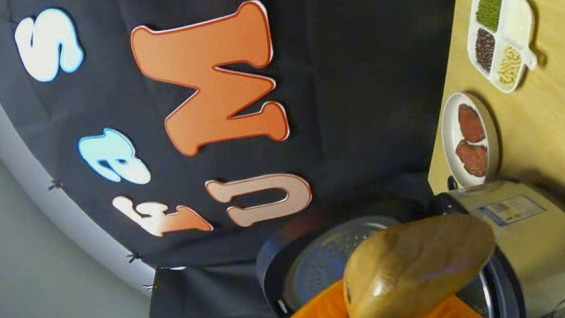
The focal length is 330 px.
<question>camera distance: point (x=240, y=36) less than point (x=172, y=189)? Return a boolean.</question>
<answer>True</answer>
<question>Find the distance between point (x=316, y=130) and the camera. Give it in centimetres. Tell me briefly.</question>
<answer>The camera depth at point (x=316, y=130) is 78 cm.</answer>
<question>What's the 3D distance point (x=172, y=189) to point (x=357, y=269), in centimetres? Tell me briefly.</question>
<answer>Between point (x=172, y=189) and point (x=357, y=269), the distance is 92 cm.</answer>
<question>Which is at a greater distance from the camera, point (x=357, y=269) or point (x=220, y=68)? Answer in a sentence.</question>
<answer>Looking at point (x=357, y=269) and point (x=220, y=68), the one further back is point (x=220, y=68).</answer>
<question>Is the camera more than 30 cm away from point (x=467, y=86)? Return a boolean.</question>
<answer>True</answer>
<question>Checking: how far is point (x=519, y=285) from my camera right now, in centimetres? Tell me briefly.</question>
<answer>Point (x=519, y=285) is at a depth of 19 cm.</answer>
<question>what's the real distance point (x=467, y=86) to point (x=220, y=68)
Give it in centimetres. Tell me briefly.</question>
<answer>distance from point (x=467, y=86) to point (x=220, y=68) is roughly 51 cm</answer>
